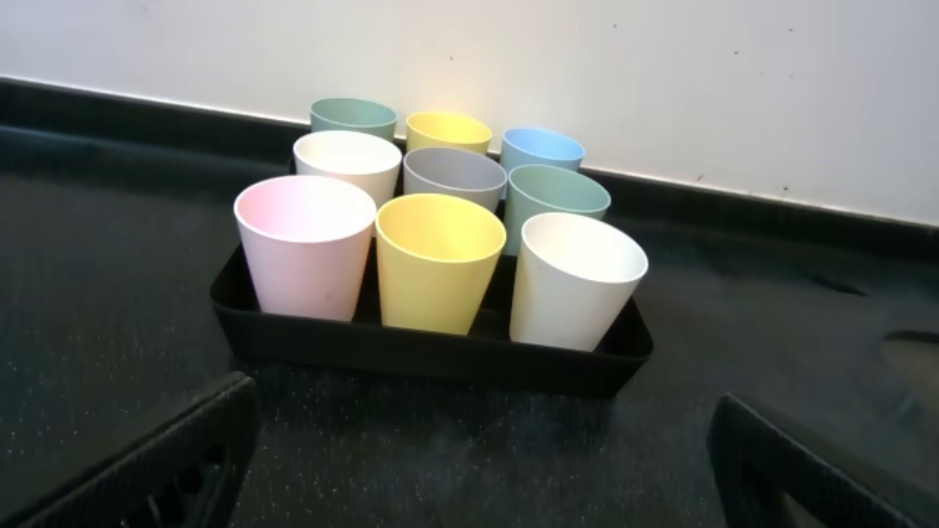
If columns are counted from the image's right edge, is the pink cup near [304, 214]'s column number minus the white cup near [575, 280]'s negative or positive? -> Positive
A point one quarter of the way from the white cup near [575, 280] toward the pink cup near [304, 214] lies on which side of the white cup near [575, 280], left or right? -> Left
